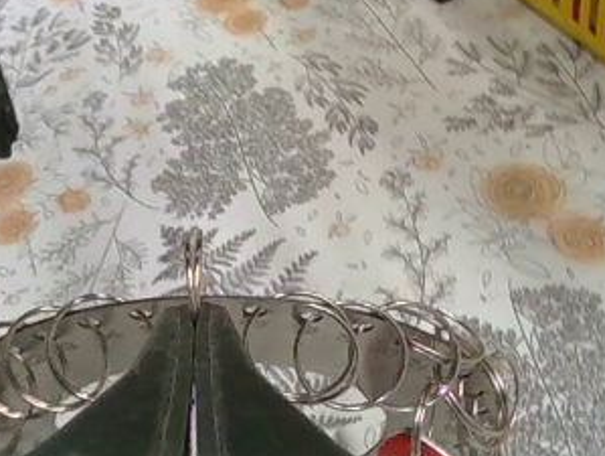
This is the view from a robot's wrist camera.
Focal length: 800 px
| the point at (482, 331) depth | 0.37 metres |
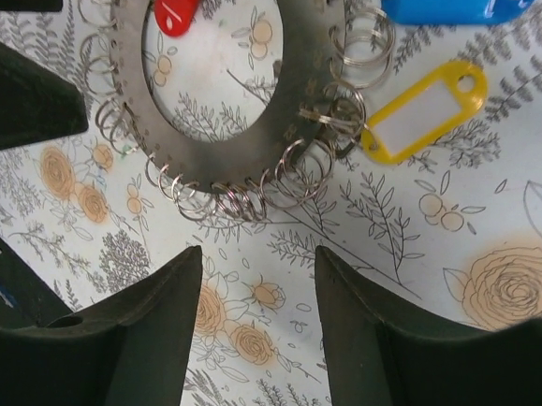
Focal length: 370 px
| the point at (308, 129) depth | 0.16 metres |
